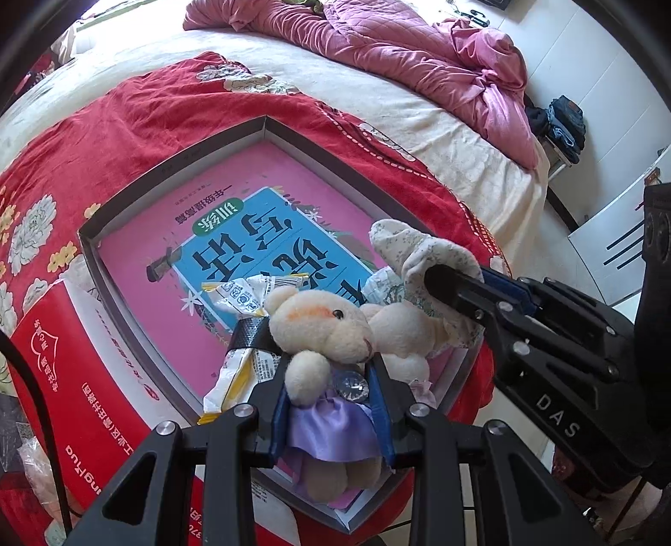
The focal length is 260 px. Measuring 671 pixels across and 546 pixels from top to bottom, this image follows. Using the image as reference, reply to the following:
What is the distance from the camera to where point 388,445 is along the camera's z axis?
6.7 centimetres

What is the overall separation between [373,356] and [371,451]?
0.043 m

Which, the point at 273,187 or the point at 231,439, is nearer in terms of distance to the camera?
the point at 231,439

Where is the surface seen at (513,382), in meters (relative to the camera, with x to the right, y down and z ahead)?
(0.066, 0.038, 0.074)

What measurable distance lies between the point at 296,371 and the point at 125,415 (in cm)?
7.8

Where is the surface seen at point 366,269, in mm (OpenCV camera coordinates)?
(26, -3, 222)

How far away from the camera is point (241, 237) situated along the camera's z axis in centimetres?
20.5

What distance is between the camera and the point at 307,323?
4.34 inches

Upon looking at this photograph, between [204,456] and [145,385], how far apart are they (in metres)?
0.068

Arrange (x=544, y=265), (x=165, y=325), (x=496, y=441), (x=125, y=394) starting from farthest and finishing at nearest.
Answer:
(x=544, y=265) > (x=165, y=325) > (x=125, y=394) > (x=496, y=441)

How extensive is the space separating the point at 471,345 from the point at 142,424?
0.565 feet

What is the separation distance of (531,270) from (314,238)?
1304 millimetres

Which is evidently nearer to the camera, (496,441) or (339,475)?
(496,441)

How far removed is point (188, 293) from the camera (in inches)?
6.84

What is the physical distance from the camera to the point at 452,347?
8.10 inches

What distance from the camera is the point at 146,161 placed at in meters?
0.218

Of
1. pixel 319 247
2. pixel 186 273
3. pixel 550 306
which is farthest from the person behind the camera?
pixel 319 247

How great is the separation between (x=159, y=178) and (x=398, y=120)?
356 millimetres

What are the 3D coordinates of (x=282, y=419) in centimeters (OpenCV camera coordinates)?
(-1.8, 5.0, 7.9)

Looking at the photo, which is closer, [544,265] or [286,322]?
[286,322]

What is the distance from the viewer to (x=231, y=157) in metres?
0.239

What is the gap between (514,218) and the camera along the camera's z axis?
336 mm

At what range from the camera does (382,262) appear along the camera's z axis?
0.754 feet
